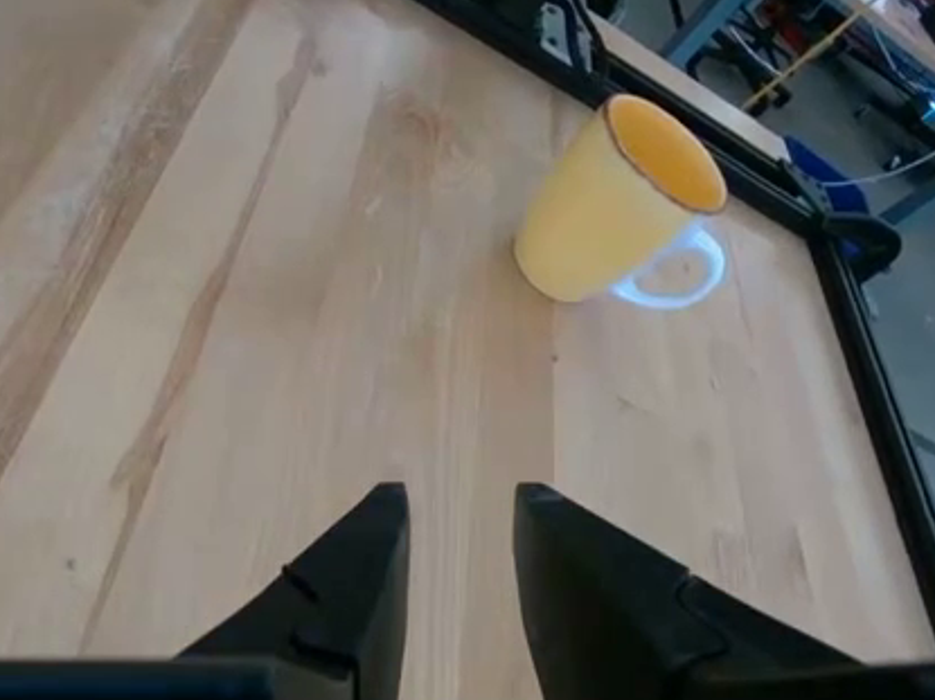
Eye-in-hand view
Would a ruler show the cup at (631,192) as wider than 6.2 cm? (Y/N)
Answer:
Y
